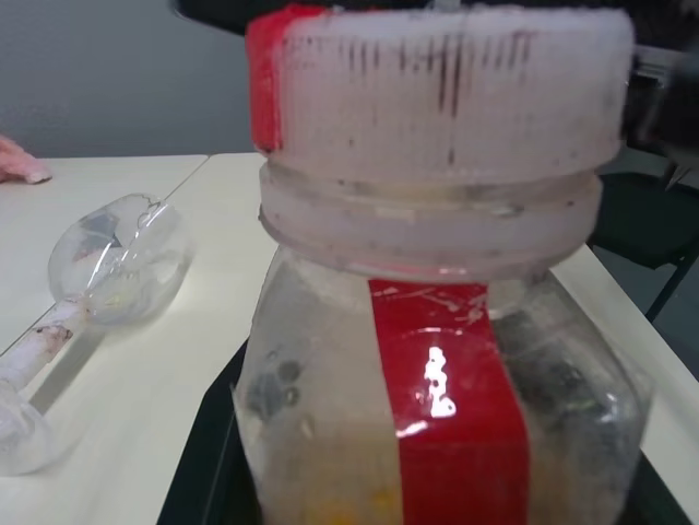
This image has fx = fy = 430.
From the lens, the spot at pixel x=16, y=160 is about 57.1 cm away.
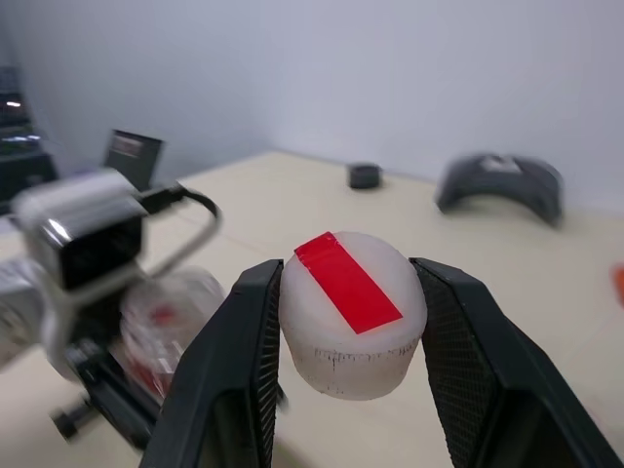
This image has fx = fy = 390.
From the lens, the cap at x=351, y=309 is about 8.1 cm away.
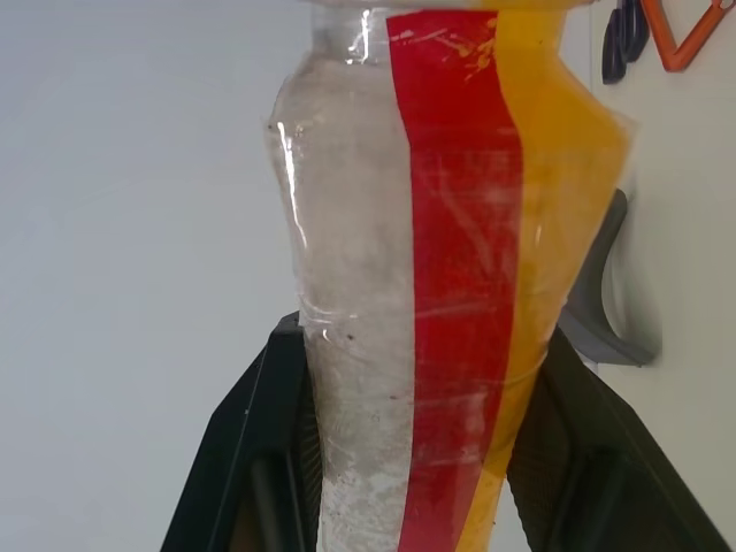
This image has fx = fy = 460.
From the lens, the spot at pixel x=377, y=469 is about 7.3 cm away.
